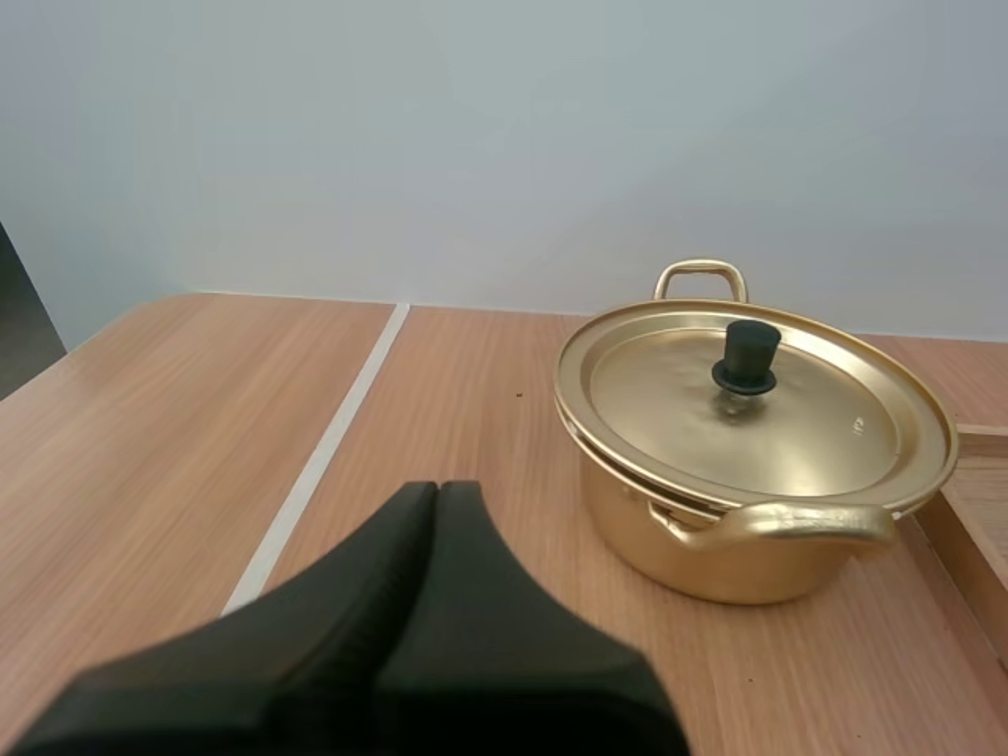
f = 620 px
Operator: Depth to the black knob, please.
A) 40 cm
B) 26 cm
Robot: B) 26 cm
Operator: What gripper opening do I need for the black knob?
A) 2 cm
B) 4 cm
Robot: A) 2 cm
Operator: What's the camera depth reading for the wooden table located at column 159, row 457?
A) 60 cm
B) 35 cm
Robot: B) 35 cm
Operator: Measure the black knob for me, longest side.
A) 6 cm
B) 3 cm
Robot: B) 3 cm
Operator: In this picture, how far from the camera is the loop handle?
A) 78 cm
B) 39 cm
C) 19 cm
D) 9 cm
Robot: C) 19 cm
